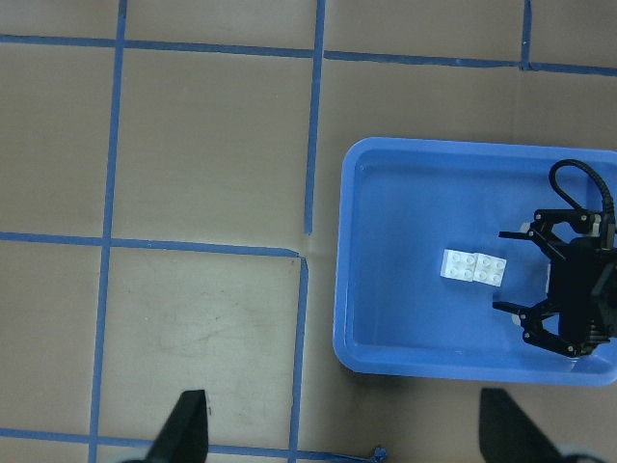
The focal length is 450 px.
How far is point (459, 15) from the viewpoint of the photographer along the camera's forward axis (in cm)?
53.4

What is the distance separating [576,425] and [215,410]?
0.43 metres

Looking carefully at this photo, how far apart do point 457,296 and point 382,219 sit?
129 mm

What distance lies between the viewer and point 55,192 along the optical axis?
1.772 ft

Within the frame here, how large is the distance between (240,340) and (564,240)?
40.2cm

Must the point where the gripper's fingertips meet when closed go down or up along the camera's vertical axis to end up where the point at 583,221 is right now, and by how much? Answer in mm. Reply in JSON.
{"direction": "up", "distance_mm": 67}

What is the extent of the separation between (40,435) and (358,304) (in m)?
0.42

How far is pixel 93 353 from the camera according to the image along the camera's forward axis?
53.8 centimetres

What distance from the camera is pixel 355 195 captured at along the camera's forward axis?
532mm

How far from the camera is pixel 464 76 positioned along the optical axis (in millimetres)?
533

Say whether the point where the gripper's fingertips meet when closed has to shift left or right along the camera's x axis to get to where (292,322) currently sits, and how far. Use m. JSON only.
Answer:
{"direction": "left", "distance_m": 0.036}

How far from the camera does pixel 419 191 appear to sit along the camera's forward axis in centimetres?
53.3

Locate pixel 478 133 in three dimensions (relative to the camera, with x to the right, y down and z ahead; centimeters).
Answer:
(19.8, -11.6, 53.3)

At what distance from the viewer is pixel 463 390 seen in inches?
20.91

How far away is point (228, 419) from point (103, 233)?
0.27 metres

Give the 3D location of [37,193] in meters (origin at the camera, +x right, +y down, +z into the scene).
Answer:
(-0.335, -0.045, 0.540)

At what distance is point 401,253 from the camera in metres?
0.53

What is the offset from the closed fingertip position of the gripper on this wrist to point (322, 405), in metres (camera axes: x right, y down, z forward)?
(0.000, 0.150, 0.372)

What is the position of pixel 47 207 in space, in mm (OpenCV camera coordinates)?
(-322, -28, 540)

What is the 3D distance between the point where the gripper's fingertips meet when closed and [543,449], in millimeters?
68

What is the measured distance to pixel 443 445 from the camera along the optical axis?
0.53 m

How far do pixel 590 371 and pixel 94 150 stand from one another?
633mm
